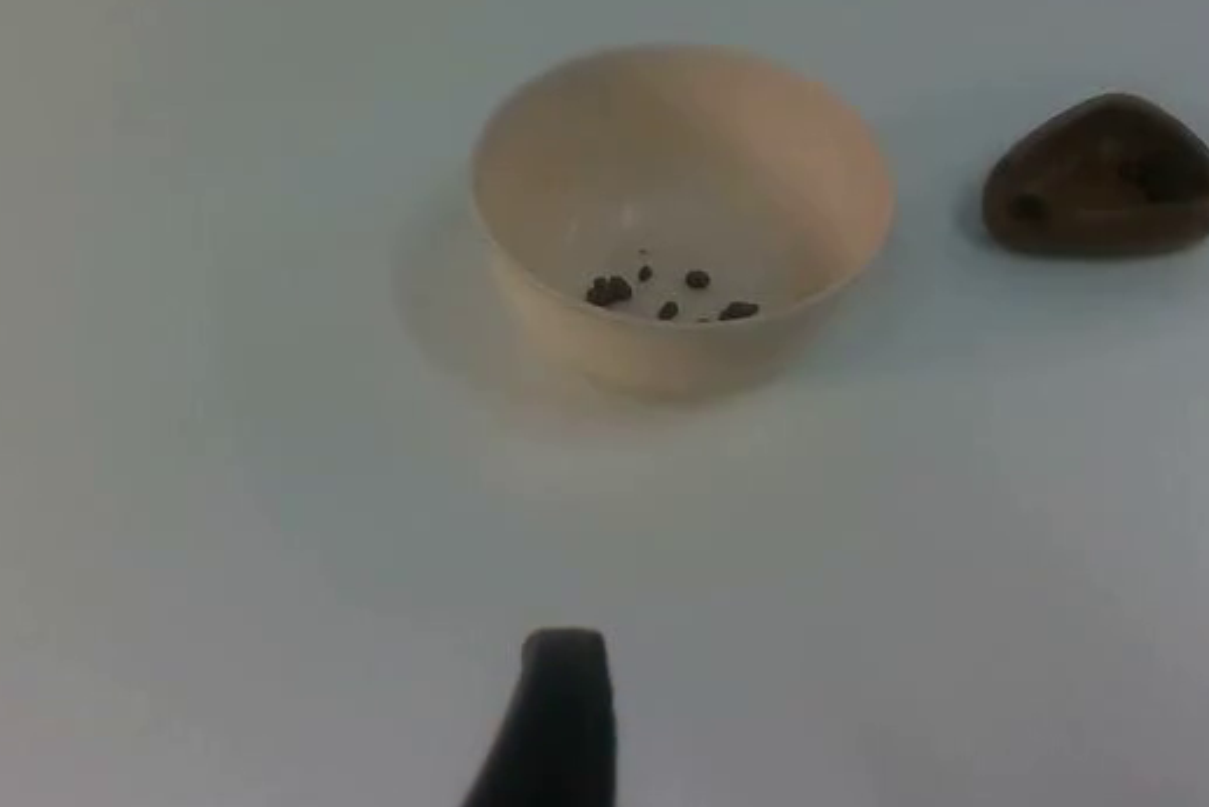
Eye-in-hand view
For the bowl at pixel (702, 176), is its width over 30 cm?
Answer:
no
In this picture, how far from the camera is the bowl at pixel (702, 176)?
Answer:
about 55.8 cm
